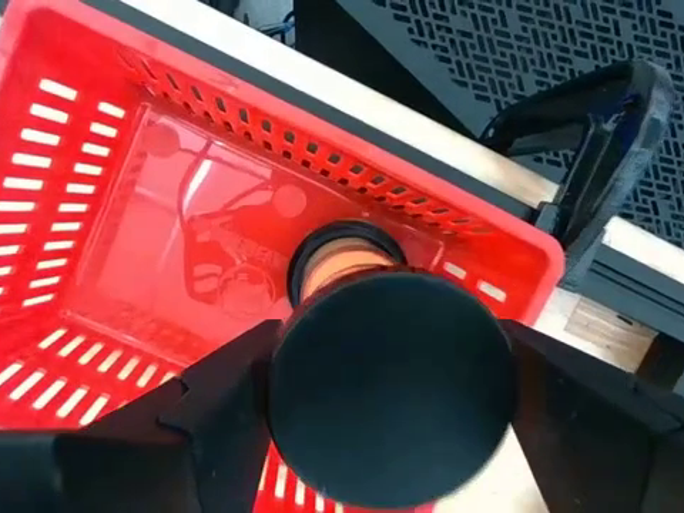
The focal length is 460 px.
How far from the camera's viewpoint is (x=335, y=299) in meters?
0.077

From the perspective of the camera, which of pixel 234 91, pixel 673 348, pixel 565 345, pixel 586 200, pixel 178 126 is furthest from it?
pixel 673 348

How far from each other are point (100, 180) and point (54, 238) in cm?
2.5

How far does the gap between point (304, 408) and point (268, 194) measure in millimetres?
109

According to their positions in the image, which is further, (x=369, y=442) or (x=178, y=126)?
(x=178, y=126)

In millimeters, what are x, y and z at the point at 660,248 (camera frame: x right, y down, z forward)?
(130, -3, 188)

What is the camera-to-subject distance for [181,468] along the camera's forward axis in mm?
56

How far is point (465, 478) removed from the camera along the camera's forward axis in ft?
0.270

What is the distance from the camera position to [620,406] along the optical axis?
64mm

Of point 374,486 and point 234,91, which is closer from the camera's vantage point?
point 374,486

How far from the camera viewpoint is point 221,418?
6.7 cm

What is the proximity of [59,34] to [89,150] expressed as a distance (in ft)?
0.158

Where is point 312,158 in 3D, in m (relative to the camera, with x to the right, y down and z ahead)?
(-0.009, -0.031, 0.148)

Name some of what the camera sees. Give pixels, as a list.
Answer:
- orange ring [339, 264]

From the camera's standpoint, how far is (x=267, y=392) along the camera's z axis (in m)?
0.085

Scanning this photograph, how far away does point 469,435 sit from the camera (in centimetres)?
8.1

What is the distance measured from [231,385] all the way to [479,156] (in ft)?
0.460

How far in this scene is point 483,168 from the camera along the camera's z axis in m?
0.179
